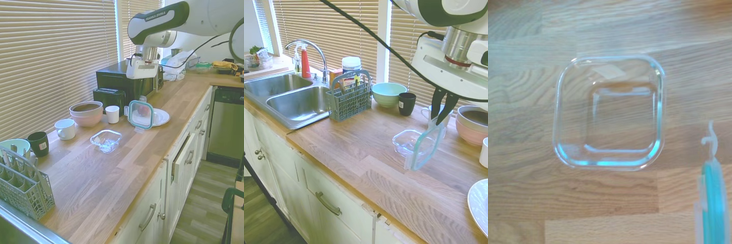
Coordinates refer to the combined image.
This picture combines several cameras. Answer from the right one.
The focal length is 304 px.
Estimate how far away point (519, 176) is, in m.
0.412
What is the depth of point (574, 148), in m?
0.403
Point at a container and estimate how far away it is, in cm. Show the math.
Location: (610, 111)
Edge pixels: (555, 110), (662, 113)
Apparent span = sqrt((662 - 555)^2 + (113 - 110)^2) = 107 px
Real span ≈ 14.8 cm
Distance = focal length * real span / apparent span = 304 * 14.8 / 107 = 42.0 cm
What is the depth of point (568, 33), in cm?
43.1
